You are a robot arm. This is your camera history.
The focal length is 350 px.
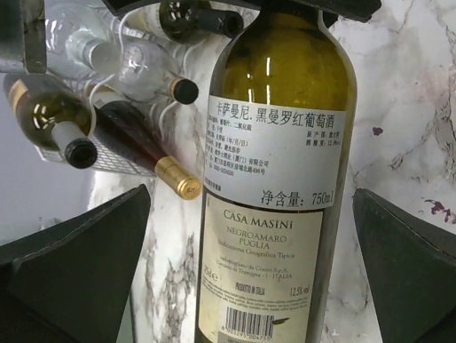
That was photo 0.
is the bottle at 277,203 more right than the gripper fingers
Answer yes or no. Yes.
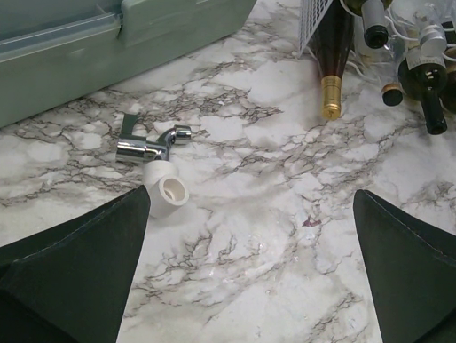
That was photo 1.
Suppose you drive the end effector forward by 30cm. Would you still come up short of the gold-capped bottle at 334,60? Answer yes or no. Yes.
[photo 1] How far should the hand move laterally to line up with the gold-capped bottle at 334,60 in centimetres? 11cm to the right.
